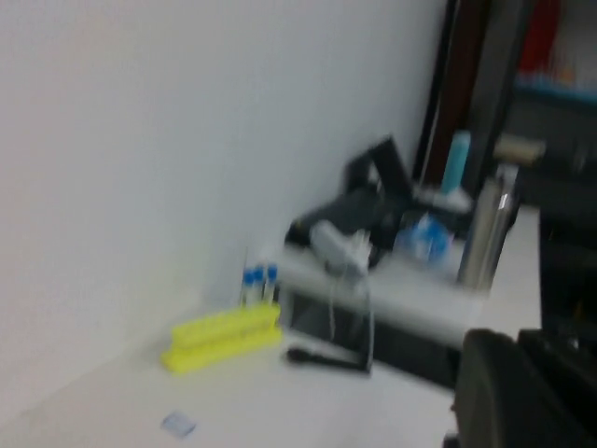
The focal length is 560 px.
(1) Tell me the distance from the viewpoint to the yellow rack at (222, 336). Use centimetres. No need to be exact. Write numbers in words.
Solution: Eighty-seven centimetres.
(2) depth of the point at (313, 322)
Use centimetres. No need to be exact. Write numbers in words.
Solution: One hundred fifteen centimetres.
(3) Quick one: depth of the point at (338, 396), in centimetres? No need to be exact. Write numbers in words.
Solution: Eighty-four centimetres.
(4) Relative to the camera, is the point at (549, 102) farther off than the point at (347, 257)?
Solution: Yes.
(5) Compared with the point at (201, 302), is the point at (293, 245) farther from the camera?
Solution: Yes.
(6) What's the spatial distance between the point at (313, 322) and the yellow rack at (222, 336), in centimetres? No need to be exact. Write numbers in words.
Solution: Thirty-two centimetres.
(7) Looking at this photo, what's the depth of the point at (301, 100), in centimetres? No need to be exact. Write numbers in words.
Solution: One hundred fifteen centimetres.
